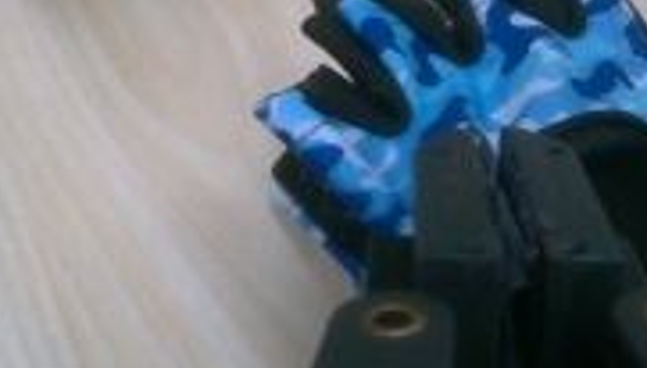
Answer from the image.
Estimate the distance from the camera to the blue camouflage fingerless glove located at (516, 58).
A. 10.6 inches B. 6.0 inches C. 3.5 inches
-> B
distance the surface at (66, 316) and the blue camouflage fingerless glove located at (516, 58)
A. 4.1 inches B. 7.3 inches C. 13.0 inches
-> A
Work out how far the surface at (119, 362) is from the camera's viewpoint.
A. 6.2 inches B. 3.8 inches C. 16.9 inches D. 10.2 inches
-> A
Let me know the depth of the surface at (298, 166).
A. 2.9 inches B. 0.7 inches C. 1.4 inches D. 5.9 inches
-> D
Of the surface at (545, 234) and the surface at (1, 162), which sits deeper in the scene?
A. the surface at (1, 162) B. the surface at (545, 234)
-> A
What's the length of the vector from the surface at (545, 234) to the surface at (298, 166)?
A. 2.2 inches B. 1.5 inches C. 4.3 inches D. 3.1 inches
-> D
Estimate the camera's range to the surface at (530, 76).
A. 3.8 inches B. 5.9 inches C. 9.1 inches D. 14.0 inches
-> B
The surface at (66, 316) closer than 9 inches to the lens?
A. No B. Yes
-> B
